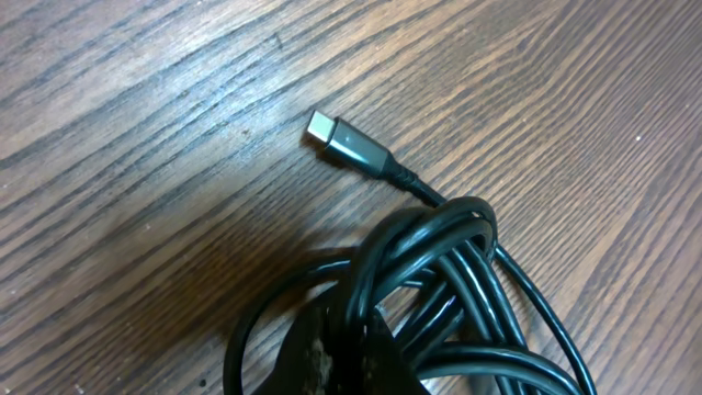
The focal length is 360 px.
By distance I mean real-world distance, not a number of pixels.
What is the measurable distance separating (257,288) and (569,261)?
0.421 ft

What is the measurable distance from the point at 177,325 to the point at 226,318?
0.047ft

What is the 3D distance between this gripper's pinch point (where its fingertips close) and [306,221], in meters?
0.037

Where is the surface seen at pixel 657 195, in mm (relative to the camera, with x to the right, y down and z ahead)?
(142, -1, 165)

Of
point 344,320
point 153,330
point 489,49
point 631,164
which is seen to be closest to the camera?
point 344,320

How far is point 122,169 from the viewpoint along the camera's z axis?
0.103m

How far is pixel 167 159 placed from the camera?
0.106 meters

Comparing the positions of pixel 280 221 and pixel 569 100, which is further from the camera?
pixel 569 100

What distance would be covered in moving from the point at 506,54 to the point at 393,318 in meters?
0.110

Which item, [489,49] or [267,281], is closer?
[267,281]

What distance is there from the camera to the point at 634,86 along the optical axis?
0.159 meters

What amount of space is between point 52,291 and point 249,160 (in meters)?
0.065

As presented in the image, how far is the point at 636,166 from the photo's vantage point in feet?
0.527

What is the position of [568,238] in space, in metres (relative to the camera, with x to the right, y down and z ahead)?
(0.092, 0.017, 0.150)

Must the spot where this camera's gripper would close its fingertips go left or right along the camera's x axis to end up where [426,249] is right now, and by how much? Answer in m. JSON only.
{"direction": "right", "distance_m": 0.022}

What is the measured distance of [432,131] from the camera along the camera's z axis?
0.131 metres

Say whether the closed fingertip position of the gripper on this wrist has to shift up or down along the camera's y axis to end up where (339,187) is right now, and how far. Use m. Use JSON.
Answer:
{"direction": "up", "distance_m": 0.037}

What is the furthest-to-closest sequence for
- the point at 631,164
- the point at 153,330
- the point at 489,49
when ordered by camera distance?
the point at 631,164, the point at 489,49, the point at 153,330

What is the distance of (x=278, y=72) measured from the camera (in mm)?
114

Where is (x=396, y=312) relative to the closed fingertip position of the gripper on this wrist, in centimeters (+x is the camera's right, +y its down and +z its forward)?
(1.7, 0.7, 3.1)

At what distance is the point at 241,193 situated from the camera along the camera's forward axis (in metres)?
0.112

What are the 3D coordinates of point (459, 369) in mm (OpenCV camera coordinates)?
(20, 31, 65)

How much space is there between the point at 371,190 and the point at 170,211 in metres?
0.064

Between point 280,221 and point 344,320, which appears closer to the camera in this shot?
point 344,320

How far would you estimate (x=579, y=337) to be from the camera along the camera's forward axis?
15.3 cm

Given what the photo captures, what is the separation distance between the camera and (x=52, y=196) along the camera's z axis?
9.8 centimetres

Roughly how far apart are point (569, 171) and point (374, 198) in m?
0.088
